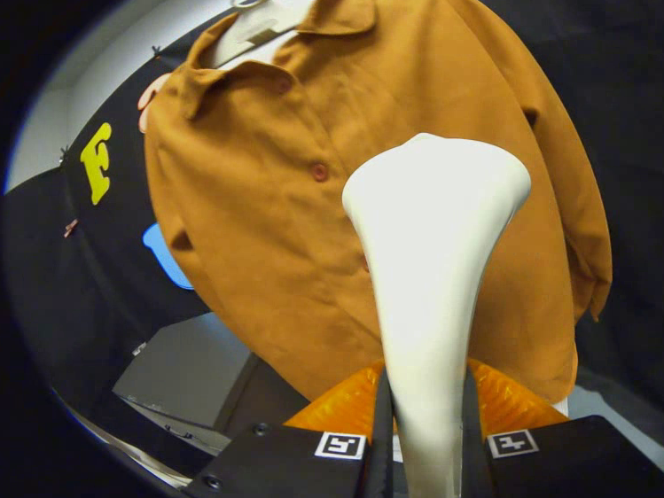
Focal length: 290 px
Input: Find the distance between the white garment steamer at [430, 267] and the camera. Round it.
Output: Its depth is about 5 in.
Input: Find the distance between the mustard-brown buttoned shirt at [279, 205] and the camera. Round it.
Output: Its depth is about 10 in.
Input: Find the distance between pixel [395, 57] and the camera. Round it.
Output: Its depth is about 7 in.
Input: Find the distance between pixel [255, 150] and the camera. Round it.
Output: Its depth is about 10 in.
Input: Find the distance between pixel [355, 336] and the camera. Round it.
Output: Its depth is about 11 in.
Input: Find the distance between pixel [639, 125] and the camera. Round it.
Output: Its depth is about 12 in.
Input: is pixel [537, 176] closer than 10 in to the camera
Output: yes
